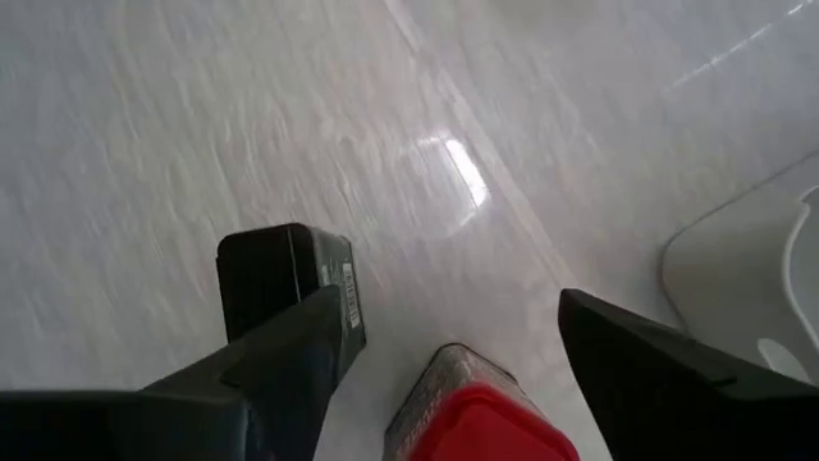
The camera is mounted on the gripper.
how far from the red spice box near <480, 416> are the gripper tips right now approx. 4.1 centimetres
